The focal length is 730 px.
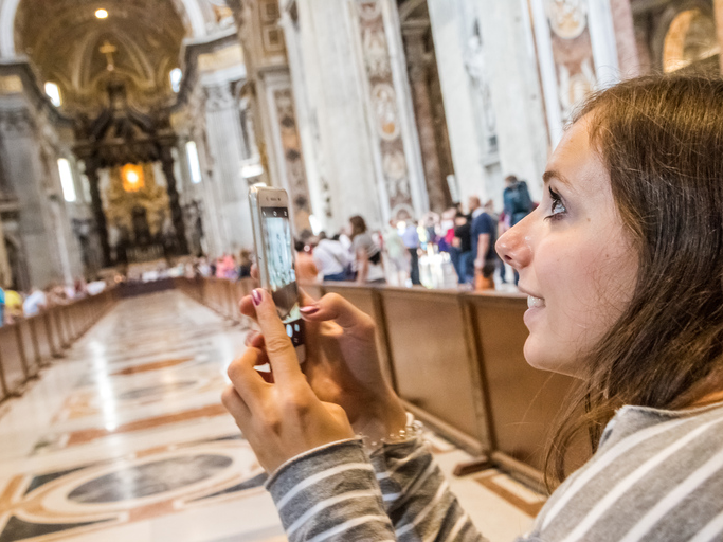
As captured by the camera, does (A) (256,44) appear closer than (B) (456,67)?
No

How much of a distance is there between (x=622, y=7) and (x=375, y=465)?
23.5ft

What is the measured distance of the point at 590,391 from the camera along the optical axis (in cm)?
92

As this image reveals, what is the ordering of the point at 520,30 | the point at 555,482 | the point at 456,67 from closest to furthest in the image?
1. the point at 555,482
2. the point at 520,30
3. the point at 456,67

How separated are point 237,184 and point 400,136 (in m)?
22.1

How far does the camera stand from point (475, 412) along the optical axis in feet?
14.0

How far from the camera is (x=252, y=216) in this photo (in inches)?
51.0

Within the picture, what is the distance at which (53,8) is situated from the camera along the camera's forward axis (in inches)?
1755

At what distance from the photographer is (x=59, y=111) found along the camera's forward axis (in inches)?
1944

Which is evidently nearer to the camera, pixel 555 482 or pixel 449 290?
pixel 555 482

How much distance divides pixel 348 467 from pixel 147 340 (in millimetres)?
14178

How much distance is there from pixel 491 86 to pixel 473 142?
2.41 metres

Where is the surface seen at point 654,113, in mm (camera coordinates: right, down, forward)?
(327, -175, 814)

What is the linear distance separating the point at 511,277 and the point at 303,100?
1037 centimetres

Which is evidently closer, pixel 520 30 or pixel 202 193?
pixel 520 30

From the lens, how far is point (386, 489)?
1.33 meters

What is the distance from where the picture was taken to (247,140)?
35.1 metres

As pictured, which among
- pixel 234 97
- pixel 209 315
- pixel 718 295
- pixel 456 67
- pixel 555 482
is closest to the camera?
pixel 718 295

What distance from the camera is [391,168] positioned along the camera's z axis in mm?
14533

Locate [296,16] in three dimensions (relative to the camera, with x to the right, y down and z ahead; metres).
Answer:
(-1.56, -6.14, 17.75)

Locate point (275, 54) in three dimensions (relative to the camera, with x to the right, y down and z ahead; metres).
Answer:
(-2.37, -5.98, 20.33)

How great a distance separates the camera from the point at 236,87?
115 feet

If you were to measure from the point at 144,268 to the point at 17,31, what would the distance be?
65.6 ft
